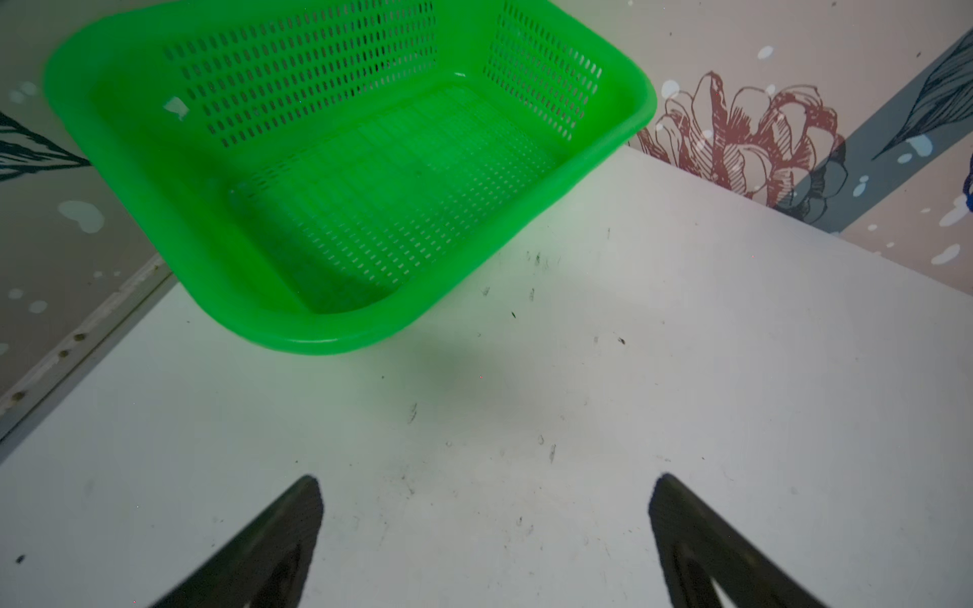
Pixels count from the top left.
- Move the jaws to point at the basket @ (326,342): how far each way, in metres? Positive means right and up.
= -0.066, +0.006
- From the tips of the fingers, how far forward along the approach axis is the basket @ (326,342), in metres?
= 0.061
